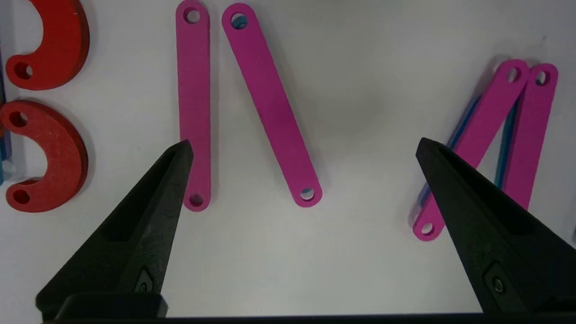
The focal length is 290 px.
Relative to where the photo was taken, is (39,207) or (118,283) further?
(39,207)

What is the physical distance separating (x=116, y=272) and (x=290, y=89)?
5.63 inches

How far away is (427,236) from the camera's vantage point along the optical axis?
20.3cm

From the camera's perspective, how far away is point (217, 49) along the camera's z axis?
6.90 inches

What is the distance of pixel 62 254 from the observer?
0.664 ft

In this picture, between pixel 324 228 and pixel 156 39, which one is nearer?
pixel 156 39

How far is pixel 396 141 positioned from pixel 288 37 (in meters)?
0.098

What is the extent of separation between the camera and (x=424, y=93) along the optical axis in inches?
7.44

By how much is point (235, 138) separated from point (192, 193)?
4.6 cm

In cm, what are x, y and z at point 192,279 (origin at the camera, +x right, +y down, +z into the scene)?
(-6.8, 8.9, 21.3)

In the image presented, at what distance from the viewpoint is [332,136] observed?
0.632 ft

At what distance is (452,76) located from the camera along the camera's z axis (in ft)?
0.614

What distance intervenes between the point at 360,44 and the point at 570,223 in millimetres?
213

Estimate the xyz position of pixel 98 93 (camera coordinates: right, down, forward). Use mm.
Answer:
(-115, -41, 177)

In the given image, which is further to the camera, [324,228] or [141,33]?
[324,228]

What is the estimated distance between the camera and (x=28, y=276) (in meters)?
0.205

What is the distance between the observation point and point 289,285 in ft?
0.720

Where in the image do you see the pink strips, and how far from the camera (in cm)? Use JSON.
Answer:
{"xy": [270, 103], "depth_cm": 17.7}
